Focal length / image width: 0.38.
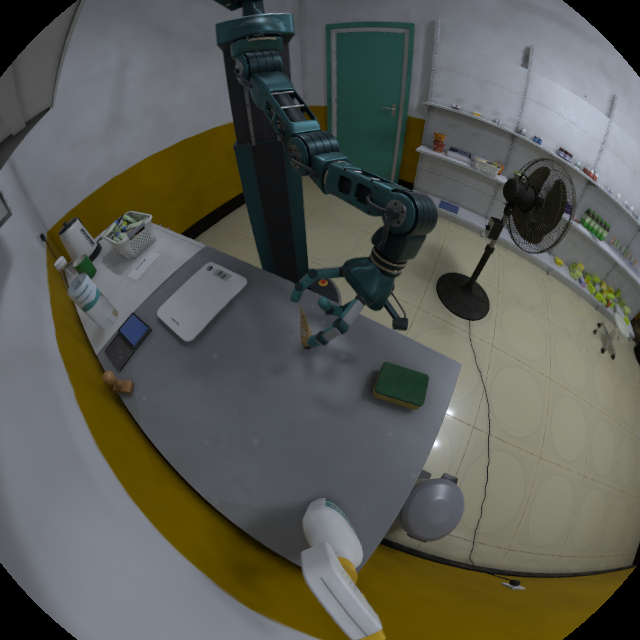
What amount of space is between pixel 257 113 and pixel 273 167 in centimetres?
22.0

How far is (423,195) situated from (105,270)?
109.8cm

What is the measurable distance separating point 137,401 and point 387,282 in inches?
22.56

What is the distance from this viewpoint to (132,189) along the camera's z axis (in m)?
1.291

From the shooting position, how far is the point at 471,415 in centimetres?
110.7

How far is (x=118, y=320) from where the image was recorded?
1.797 feet

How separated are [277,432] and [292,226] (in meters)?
0.849

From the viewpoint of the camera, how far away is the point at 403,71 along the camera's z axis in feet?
4.653

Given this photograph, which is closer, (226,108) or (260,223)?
(260,223)

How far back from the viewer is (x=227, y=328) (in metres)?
0.524

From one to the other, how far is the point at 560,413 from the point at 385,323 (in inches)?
59.31

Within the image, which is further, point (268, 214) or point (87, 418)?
point (268, 214)

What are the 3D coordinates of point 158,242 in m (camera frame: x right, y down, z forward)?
(-0.625, -0.300, 0.758)

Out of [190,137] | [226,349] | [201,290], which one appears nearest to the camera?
[226,349]

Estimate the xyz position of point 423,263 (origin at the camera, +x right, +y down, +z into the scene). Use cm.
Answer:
(83.8, -45.8, 180.2)

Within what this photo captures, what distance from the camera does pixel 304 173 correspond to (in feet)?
1.381

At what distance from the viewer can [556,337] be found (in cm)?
134.7

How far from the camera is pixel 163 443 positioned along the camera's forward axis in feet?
1.210

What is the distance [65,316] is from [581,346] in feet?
10.823

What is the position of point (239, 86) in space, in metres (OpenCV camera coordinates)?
(-0.254, -0.735, 0.477)

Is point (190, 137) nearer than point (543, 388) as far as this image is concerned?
No

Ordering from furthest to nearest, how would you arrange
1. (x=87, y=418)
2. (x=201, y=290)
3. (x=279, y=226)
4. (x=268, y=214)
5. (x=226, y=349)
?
(x=279, y=226) → (x=268, y=214) → (x=201, y=290) → (x=226, y=349) → (x=87, y=418)

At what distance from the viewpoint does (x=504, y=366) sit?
1258 millimetres
